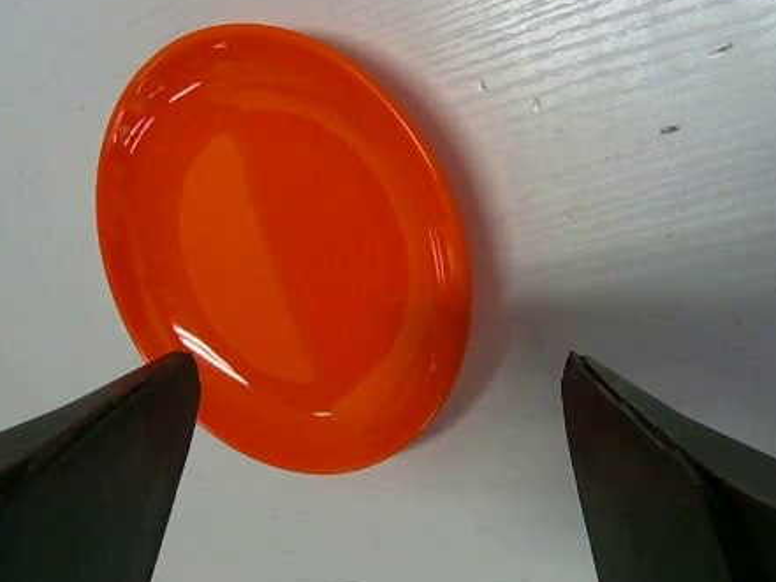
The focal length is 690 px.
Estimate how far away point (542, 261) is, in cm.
19.7
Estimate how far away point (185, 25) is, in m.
0.232
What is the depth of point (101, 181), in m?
0.248
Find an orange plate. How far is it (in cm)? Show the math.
Pixel: (280, 234)
Edges: (137, 73), (430, 417)
Size in pixels = sqrt((430 - 137)**2 + (417 - 73)**2) = 452 px
Actual size ~ 14.5 cm
Depth = focal length * actual size / size in pixels = 690 * 14.5 / 452 = 22.1 cm
